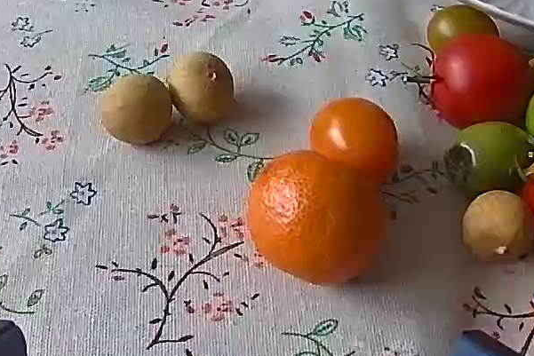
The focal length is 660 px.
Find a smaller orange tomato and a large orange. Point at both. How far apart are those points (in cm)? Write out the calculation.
Smaller orange tomato: at (349, 130), depth ~ 22.0 cm
Large orange: at (314, 215), depth ~ 18.8 cm
Gap across the image ~ 3.1 cm
Depth gap = 22.0 - 18.8 = 3.2 cm
Straight-line distance = sqrt(gap across the image**2 + depth gap**2) = sqrt(3.1**2 + 3.2**2) = 4.5 cm
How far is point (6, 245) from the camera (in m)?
0.223
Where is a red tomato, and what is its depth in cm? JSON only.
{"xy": [478, 70], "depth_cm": 23.9}
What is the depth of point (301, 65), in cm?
27.2
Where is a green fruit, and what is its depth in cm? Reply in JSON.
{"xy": [488, 159], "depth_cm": 22.3}
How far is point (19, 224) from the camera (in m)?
0.228
